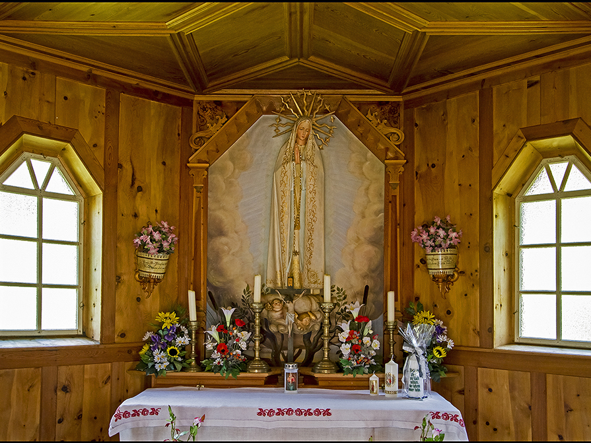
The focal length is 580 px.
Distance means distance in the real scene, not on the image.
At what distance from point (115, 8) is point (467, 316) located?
3.24 metres

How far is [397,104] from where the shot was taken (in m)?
4.86

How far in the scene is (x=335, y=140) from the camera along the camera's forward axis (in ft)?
15.9

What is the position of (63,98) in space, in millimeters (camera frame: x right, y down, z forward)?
(-1687, -896, 4249)

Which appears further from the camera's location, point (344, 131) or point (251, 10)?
point (344, 131)

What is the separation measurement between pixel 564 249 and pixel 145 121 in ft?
10.9

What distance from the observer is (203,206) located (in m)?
4.76

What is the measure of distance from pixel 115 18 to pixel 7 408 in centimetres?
261

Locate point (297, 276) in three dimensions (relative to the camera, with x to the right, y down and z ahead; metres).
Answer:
(0.02, 0.43, 4.62)

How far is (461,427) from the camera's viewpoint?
143 inches

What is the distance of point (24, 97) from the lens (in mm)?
4047

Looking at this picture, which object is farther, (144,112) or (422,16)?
(144,112)

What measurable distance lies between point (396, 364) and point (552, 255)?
1.41 meters

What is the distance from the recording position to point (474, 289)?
4381 mm

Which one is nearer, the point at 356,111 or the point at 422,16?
the point at 422,16

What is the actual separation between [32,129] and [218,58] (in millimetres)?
1410

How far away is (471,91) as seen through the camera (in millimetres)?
4506

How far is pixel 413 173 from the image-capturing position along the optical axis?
15.6 feet

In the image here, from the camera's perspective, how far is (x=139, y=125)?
4.62 metres

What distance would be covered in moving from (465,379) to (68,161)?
3.40 meters

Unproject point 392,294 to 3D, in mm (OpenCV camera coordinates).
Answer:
(726, 543, 4364)
